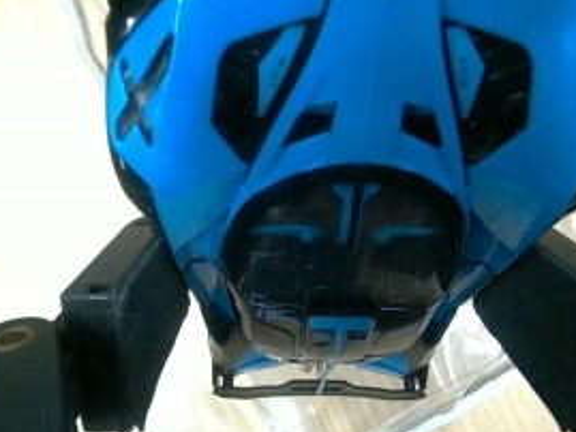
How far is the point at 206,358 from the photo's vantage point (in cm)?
25.4

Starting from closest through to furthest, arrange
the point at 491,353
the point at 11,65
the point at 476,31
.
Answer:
the point at 476,31, the point at 11,65, the point at 491,353

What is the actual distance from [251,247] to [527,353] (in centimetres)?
5.6

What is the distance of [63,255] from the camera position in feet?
0.819

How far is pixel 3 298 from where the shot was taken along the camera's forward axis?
0.244 meters

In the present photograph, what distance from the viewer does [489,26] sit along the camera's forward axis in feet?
0.150

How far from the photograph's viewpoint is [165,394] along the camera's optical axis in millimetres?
251

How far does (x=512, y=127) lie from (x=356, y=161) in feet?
0.059

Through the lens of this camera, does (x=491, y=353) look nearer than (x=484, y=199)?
No

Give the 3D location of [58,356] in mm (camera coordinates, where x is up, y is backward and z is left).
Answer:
(-18, -60, 30)

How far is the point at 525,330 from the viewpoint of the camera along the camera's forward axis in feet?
0.279

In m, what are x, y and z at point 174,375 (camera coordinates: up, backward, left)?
(-0.087, -0.252, 0.062)

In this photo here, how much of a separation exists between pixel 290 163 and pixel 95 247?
0.224 metres

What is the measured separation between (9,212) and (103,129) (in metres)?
0.067

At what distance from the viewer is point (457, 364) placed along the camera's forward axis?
271mm

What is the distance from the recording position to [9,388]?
0.176 ft

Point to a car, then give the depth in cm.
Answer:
[369, 125], 5.2 cm

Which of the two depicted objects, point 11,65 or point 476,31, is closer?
point 476,31
